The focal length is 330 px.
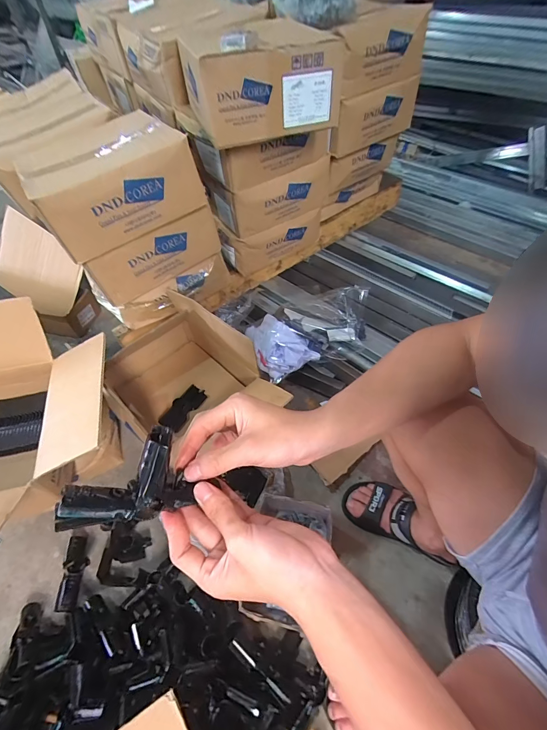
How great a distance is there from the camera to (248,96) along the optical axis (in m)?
0.623

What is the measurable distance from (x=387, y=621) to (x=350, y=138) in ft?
3.440

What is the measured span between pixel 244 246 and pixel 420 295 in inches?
23.61

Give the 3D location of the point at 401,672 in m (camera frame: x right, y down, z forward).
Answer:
(0.088, 0.211, 0.229)

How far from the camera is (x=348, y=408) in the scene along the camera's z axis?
1.085 ft

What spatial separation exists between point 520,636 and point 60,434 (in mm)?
733

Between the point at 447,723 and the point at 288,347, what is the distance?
0.736 metres

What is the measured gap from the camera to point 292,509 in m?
0.746

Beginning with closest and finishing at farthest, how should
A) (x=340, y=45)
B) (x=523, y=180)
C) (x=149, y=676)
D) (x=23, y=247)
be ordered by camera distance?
(x=149, y=676) → (x=340, y=45) → (x=23, y=247) → (x=523, y=180)

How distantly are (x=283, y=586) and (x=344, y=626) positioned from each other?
1.96 inches

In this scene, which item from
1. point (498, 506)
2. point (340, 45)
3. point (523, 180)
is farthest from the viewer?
point (523, 180)

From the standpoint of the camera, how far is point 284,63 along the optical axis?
1.957 ft

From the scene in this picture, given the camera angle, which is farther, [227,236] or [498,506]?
[227,236]

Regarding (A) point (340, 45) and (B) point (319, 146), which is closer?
(A) point (340, 45)

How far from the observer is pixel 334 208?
44.58 inches

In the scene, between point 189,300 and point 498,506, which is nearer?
point 498,506

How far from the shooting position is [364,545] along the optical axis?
27.86 inches

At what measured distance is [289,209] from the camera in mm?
923

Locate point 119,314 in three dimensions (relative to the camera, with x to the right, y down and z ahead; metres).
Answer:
(-0.399, -0.130, 0.860)

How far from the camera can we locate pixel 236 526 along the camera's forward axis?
0.272 metres

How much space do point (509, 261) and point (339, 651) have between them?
1.534 m

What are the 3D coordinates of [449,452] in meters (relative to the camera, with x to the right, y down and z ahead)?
(0.229, 0.113, 0.434)

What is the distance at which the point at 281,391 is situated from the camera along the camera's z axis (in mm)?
735
